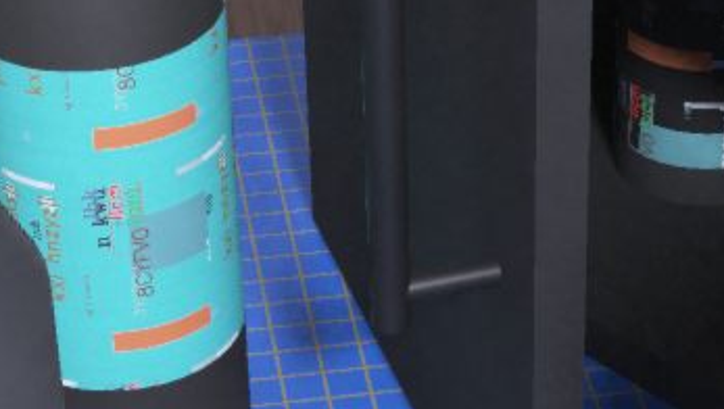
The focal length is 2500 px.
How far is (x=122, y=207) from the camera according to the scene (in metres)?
0.713

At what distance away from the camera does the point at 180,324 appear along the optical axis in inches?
29.22

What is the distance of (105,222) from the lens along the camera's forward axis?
715 millimetres

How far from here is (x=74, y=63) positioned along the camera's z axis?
686mm

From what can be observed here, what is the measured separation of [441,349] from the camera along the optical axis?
0.748 metres

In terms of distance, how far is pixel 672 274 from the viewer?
0.834 meters

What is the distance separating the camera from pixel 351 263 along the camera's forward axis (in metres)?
0.843
